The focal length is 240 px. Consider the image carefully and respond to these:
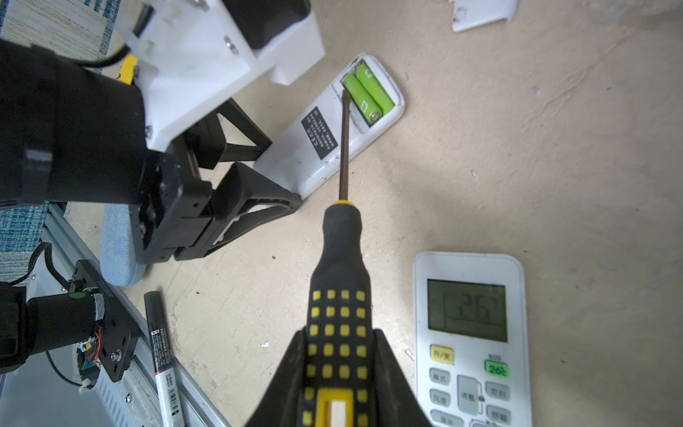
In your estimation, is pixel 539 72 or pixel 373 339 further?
pixel 539 72

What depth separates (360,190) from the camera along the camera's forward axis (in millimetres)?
181

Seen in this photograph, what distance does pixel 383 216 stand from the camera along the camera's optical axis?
171mm

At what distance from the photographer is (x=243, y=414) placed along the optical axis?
8.38 inches

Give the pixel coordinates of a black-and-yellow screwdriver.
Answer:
(340, 252)

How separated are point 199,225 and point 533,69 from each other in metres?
0.202

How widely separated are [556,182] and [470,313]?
0.081 metres

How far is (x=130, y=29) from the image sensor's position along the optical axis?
0.087 m

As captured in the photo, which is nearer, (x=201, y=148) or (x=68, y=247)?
(x=201, y=148)

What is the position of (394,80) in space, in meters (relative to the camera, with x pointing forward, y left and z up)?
(0.176, -0.042, 0.089)

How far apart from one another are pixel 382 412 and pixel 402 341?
0.110 m

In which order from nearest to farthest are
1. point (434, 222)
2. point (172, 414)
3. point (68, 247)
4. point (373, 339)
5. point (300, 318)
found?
point (373, 339) → point (434, 222) → point (300, 318) → point (172, 414) → point (68, 247)

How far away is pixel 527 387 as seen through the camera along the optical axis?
114 millimetres

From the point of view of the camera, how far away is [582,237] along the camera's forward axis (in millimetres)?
123

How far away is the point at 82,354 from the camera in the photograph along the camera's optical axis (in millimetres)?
333

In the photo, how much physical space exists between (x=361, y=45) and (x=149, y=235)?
0.622ft

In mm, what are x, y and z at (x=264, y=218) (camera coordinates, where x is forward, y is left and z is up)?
(173, 52, -6)

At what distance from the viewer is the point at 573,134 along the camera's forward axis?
128 mm
